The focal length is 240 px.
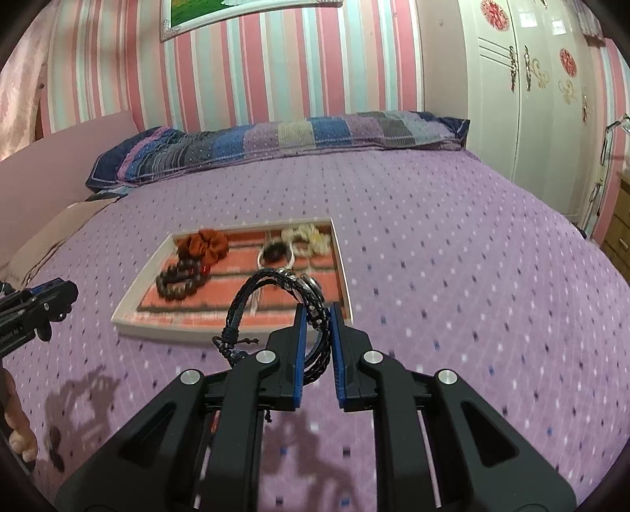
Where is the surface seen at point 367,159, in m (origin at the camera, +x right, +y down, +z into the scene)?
(0.207, -0.359, 0.895)

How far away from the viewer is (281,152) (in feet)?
3.329

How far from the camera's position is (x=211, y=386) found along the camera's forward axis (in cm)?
6.8

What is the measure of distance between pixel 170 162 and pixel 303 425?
1277 millimetres

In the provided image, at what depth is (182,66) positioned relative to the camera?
3.969 feet

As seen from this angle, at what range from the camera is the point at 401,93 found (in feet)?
4.497

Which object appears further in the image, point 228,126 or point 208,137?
point 228,126

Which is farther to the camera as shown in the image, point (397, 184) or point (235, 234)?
point (397, 184)

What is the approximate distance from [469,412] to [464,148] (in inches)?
52.96

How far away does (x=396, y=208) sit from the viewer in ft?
1.686

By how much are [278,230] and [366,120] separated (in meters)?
0.920

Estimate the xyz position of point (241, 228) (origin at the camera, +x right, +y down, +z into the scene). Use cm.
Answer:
(-13.5, -4.2, 43.7)

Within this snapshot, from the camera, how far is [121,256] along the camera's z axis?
1.485 feet

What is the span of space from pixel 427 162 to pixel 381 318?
2.559ft

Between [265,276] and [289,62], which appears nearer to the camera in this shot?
[265,276]

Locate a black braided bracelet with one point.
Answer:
[276,280]

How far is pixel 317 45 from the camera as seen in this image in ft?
3.921

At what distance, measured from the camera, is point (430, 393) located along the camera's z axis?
0.064m
